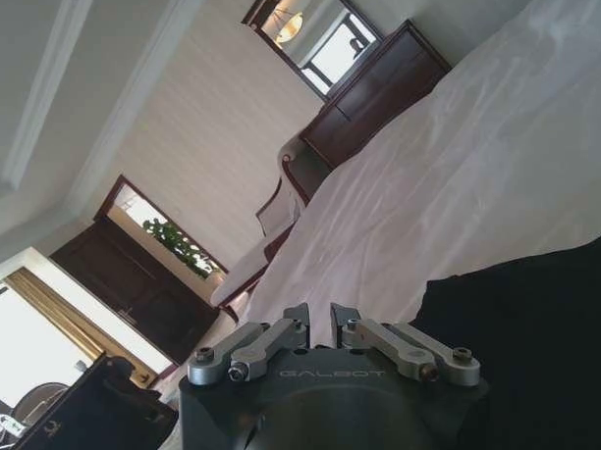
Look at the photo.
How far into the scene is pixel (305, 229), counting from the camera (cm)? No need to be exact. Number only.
116
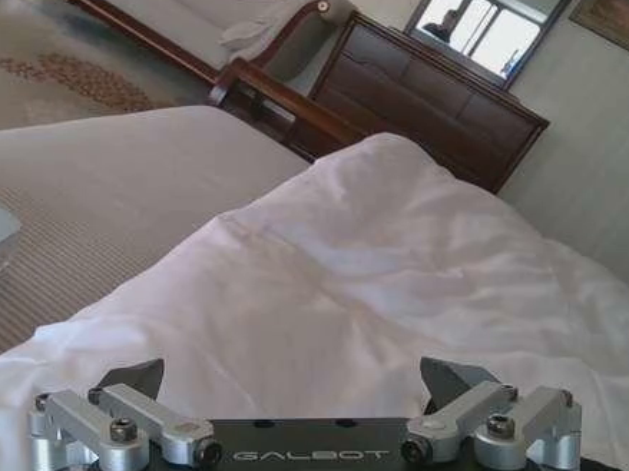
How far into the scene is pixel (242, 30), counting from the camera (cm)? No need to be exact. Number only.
305
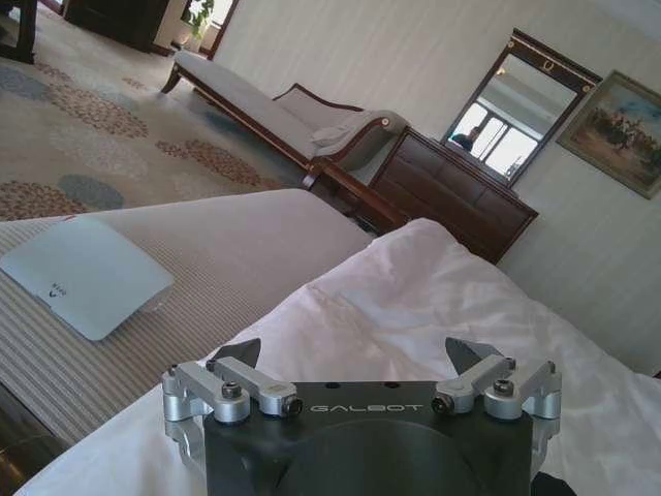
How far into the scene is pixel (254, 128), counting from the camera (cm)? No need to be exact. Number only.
319
